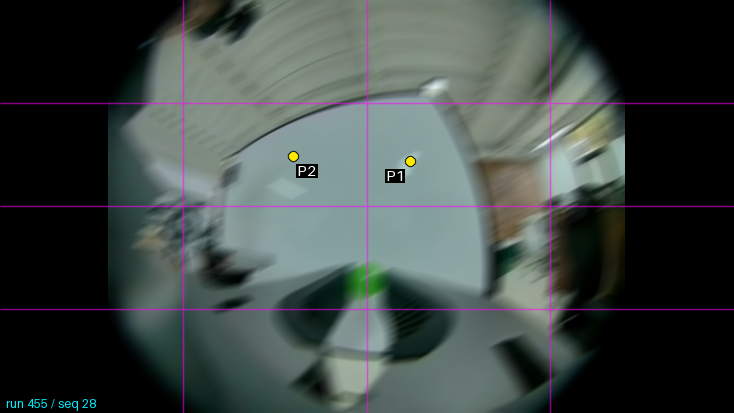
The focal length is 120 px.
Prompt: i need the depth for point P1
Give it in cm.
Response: 31.7

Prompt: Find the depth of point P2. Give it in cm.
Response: 38.6

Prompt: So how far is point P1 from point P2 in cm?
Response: 39.2

